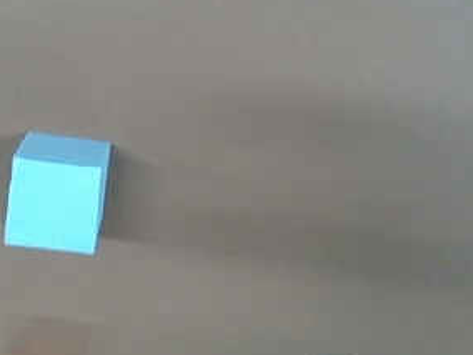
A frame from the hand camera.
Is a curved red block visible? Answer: No
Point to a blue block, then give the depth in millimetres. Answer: (55,194), 409 millimetres
